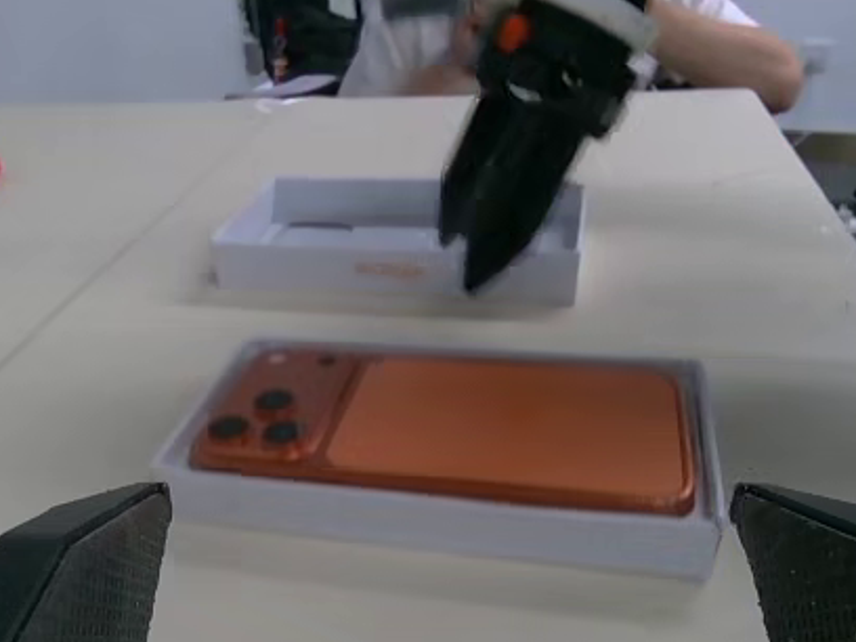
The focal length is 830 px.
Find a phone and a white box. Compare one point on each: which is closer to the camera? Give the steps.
Phone: pixel (582, 435), depth ≈ 26.0 cm
White box: pixel (643, 544), depth ≈ 23.2 cm
Depths: 23.2 < 26.0
Closer: white box
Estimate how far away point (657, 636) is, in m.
0.216
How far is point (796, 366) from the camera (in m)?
0.324
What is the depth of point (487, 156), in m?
0.343
